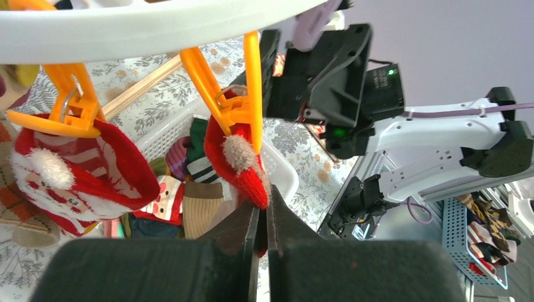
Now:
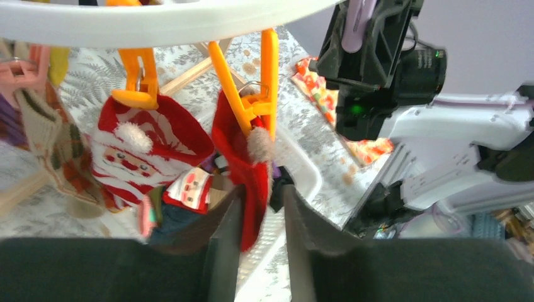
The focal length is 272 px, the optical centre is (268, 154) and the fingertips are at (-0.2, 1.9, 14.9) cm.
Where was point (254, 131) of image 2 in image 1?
[230, 138]
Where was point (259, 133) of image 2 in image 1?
[235, 141]
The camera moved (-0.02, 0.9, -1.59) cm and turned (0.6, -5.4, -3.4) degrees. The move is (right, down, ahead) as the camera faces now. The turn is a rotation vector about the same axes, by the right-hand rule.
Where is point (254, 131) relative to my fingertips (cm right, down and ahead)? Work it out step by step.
In image 1: (230, 138)
Lens distortion: small
Corrected for the turn = (230, 138) rotated by (-0.6, 5.4, 3.4) degrees = (257, 140)
Parallax in y = 140 − 131 = 9 px, too small to triangulate
Depth ≈ 14.3 cm
Right of the camera = (x − centre x) × depth / focal length = (254 − 268) × 14.3 / 272 = -0.7 cm
Down from the camera = (y − centre y) × depth / focal length = (131 − 154) × 14.3 / 272 = -1.2 cm
From the fingertips = (right, down, depth) − fingertips = (-0.7, -1.2, 14.3) − (-0.2, 1.9, 14.9) = (-0.5, -3.1, -0.6) cm
Between the fingers? no
